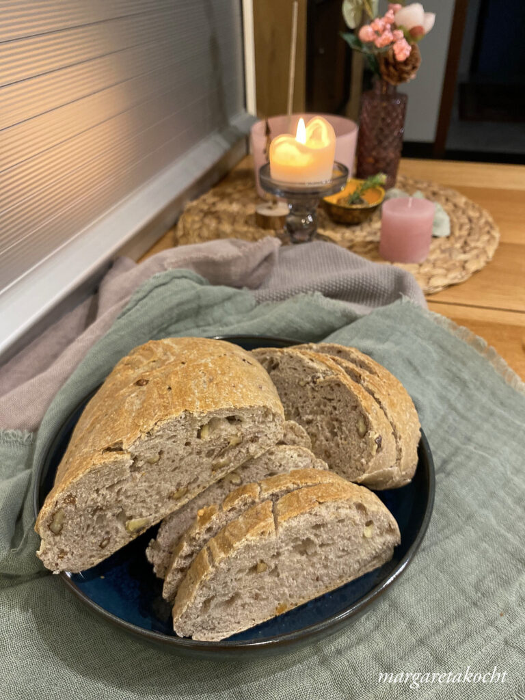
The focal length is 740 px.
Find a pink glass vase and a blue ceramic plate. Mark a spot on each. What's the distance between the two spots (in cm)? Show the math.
Pink glass vase: pixel (381, 131), depth: about 95.9 cm
Blue ceramic plate: pixel (281, 633), depth: about 49.5 cm
Difference across the image: about 49.1 cm
Depth difference = 95.9 - 49.5 = 46.4 cm
Straight-line distance = sqrt(difference across the image^2 + depth difference^2) = sqrt(49.1^2 + 46.4^2) = 67.6 cm
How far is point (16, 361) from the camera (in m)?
0.705
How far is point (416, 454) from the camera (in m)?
0.569
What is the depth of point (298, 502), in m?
0.507
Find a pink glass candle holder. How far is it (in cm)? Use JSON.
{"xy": [290, 127], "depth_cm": 96.8}
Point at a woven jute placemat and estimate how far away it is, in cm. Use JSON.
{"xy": [361, 236], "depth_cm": 90.1}
